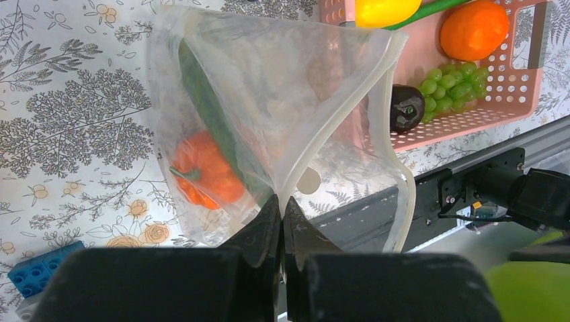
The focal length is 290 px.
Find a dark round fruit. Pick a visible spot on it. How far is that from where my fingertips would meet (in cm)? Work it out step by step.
Where the fingertips would meet: at (282, 200), depth ≈ 14.9 cm
Dark round fruit: at (405, 107), depth ≈ 35.6 cm
Forward = object depth − fingertip depth = 35.6 − 14.9 = 20.7 cm
Right of the fingertips ≈ 14.9 cm
Down from the fingertips ≈ -8.9 cm
Straight-line distance = √(forward² + right² + down²) = √(20.7² + 14.9² + (-8.9)²) = 27.0 cm
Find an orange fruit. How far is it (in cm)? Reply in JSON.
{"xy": [474, 30], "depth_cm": 36.8}
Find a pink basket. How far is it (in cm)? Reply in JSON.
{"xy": [517, 80], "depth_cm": 40.0}
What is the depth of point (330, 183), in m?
0.413
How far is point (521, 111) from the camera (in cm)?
40.1
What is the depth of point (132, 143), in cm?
31.4
